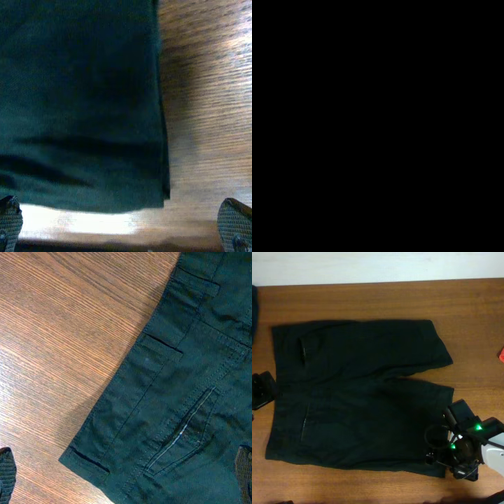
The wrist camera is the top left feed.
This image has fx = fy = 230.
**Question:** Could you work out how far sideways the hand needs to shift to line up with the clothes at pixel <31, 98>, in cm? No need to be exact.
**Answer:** Just about 4 cm to the left.

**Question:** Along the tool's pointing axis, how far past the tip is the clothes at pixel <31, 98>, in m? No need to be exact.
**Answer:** That'd be 0.02 m.

